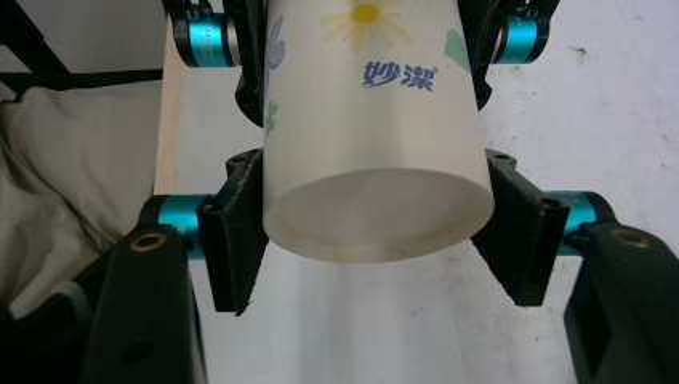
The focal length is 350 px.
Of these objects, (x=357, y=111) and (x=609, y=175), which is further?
(x=609, y=175)

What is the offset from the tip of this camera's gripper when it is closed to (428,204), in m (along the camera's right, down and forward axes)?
(0.011, -0.004, -0.036)

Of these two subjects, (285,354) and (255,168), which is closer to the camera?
(255,168)

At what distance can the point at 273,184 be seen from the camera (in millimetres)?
76

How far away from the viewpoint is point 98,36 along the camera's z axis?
1006mm

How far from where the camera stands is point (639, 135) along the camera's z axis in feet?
0.699

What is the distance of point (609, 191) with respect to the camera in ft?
0.658

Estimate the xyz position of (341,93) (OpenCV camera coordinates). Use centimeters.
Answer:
(0.1, -1.9, 6.6)

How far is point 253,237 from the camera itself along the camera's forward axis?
3.45 inches

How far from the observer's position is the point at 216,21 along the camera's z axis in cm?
9.6

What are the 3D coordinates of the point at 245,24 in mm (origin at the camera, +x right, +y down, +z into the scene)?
(-25, -45, 94)

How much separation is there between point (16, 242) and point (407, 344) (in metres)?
0.314

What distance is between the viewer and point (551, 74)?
22.5 centimetres

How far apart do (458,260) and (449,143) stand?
5.23 inches

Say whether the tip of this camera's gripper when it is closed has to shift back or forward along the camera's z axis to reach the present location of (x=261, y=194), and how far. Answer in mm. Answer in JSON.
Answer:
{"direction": "back", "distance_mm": 20}

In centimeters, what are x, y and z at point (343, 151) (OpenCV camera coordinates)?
(0.1, -0.7, 6.4)

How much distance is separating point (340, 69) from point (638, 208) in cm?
21.8

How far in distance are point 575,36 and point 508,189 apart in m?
0.222

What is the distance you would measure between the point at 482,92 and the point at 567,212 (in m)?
0.056

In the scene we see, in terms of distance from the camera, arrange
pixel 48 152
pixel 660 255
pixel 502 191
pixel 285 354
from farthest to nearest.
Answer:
pixel 48 152, pixel 285 354, pixel 502 191, pixel 660 255

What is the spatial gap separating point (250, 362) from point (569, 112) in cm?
23.3

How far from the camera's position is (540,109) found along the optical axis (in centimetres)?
21.5

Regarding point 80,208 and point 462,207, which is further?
point 80,208

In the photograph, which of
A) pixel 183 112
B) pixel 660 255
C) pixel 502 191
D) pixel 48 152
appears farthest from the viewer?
pixel 48 152

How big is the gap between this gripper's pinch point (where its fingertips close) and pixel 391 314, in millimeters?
84

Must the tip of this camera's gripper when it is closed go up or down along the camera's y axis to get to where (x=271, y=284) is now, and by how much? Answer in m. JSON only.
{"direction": "down", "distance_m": 0.040}

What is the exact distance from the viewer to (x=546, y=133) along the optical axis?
0.210 metres
